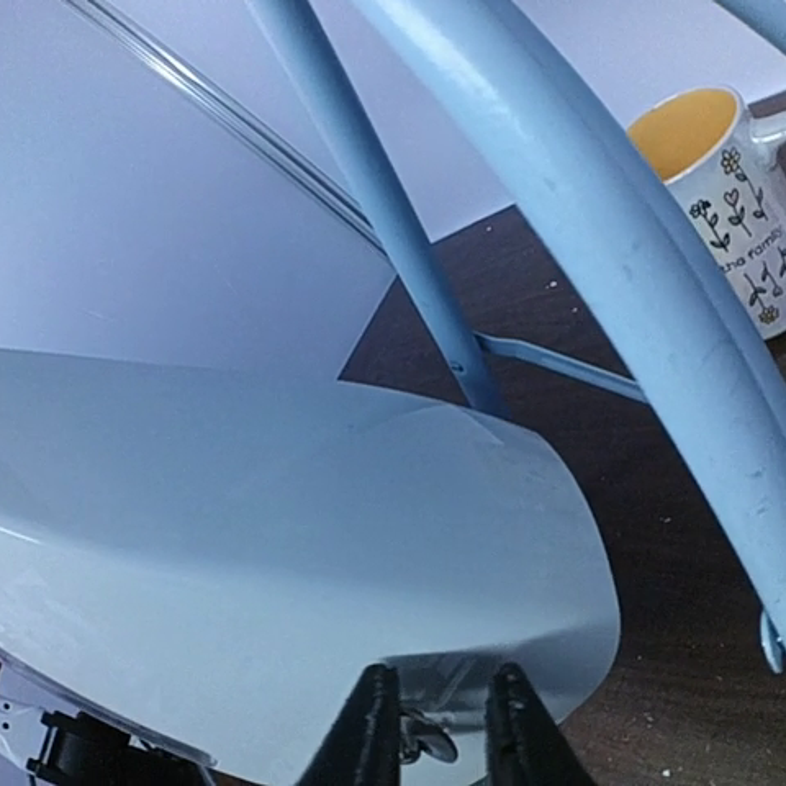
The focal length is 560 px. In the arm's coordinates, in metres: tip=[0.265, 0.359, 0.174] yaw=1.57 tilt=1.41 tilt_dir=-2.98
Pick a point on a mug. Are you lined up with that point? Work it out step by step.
Mug: pixel (690, 126)
Spot straight below the gripper: (443, 687)
Error right in the image: about 0.139 m
Error up in the image: about 0.246 m
Image right, in the arm's axes = (cos(yaw), sin(yaw)) = (cos(1.57), sin(1.57)) = (0.001, 1.000)
Image up, in the arm's axes = (-sin(yaw), cos(yaw)) = (-1.000, 0.001)
Move = error right * image right + error up * image up = 0.139 * (0.001, 1.000) + 0.246 * (-1.000, 0.001) = (-0.246, 0.139) m
Target = tip + move = (0.265, 0.359) + (-0.246, 0.139) = (0.019, 0.498) m
Distance to move = sqrt((-0.246)^2 + 0.139^2) = 0.283 m
Lined up (within 0.02 m)? 0.283 >= 0.02, so no
